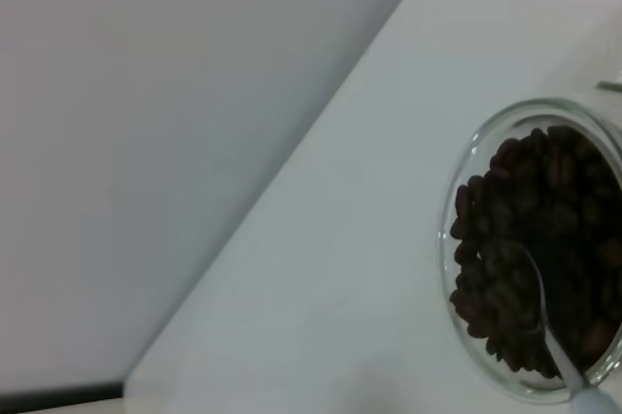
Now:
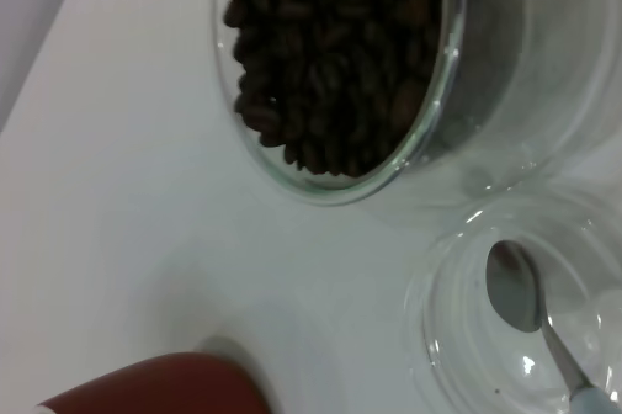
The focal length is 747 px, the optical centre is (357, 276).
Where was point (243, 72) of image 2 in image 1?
[460, 272]
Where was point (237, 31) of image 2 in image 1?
[460, 241]
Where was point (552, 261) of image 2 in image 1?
out of view
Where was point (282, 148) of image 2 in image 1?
[485, 340]
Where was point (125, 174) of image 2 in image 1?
[338, 280]
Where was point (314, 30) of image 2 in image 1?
[524, 252]
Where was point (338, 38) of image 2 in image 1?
[543, 264]
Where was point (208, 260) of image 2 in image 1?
[401, 371]
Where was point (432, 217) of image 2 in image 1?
[612, 388]
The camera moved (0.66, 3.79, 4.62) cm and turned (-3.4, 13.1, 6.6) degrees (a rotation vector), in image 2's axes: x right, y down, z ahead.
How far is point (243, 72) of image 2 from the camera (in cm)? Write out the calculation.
Same point in image 1: (460, 272)
Lens distortion: small
With the camera's turn undone = (460, 272) rotated by (3.4, -13.1, -6.6) degrees = (285, 226)
Disparity in y = 226 - 72 = 154 px
Pixels from centre = 226 - 276 = -50 px
Depth = (focal length × move down - pixels from centre × move ahead) / disparity = (747 × 3.79 - (-50) × 4.62) / 154 = (2831.13 - (-231)) / 154 = 3062.13 / 154 = 19.9 cm
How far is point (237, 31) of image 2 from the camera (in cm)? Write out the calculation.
Same point in image 1: (460, 241)
Lens distortion: small
With the camera's turn undone = (460, 241) rotated by (3.4, -13.1, -6.6) degrees = (281, 195)
Disparity in y = 195 - 31 = 164 px
Pixels from centre = 195 - 276 = -81 px
Depth = (focal length × move down - pixels from centre × move ahead) / disparity = (747 × 3.79 - (-81) × 4.62) / 164 = (2831.13 - (-374.22)) / 164 = 3205.35 / 164 = 19.5 cm
